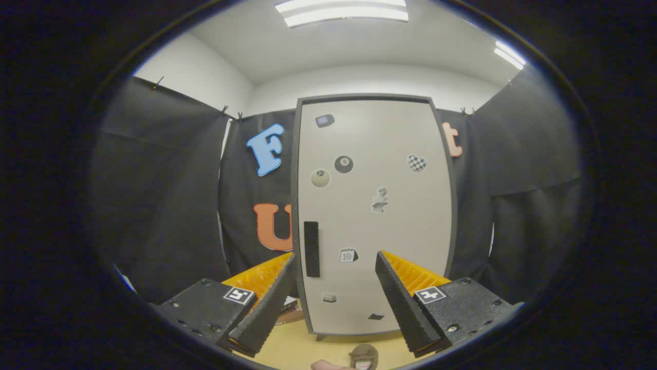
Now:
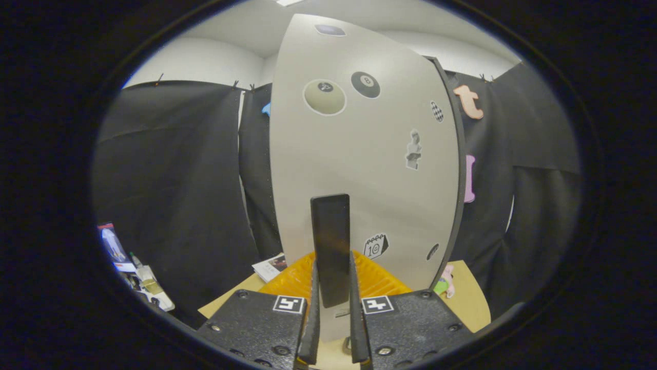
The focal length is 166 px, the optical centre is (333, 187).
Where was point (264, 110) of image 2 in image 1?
[248, 143]
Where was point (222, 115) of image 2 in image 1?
[209, 143]
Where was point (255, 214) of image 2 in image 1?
[230, 244]
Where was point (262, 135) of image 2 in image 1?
[242, 169]
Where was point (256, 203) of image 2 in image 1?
[231, 233]
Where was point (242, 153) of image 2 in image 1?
[222, 184]
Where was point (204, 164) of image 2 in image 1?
[187, 189]
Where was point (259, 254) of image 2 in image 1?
hidden
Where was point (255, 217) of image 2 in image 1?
[230, 247]
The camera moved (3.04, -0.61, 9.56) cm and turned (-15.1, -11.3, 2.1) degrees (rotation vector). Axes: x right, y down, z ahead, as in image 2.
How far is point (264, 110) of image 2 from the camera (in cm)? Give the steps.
In image 1: (248, 143)
Lens distortion: too large to triangulate
Depth ≈ 96.7 cm
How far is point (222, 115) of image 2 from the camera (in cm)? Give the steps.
In image 1: (209, 143)
Lens distortion: too large to triangulate
Depth ≈ 79.4 cm
